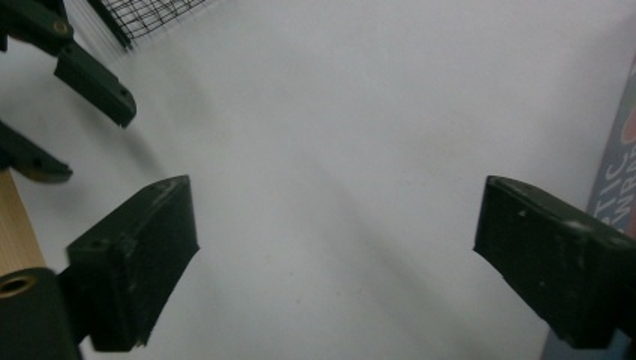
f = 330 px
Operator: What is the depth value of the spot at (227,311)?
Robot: ~6.1 inches
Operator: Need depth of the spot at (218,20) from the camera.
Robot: ~10.4 inches
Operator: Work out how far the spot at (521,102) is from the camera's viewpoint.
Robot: ~7.3 inches
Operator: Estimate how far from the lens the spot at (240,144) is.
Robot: ~7.9 inches
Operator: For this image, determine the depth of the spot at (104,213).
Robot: ~7.6 inches
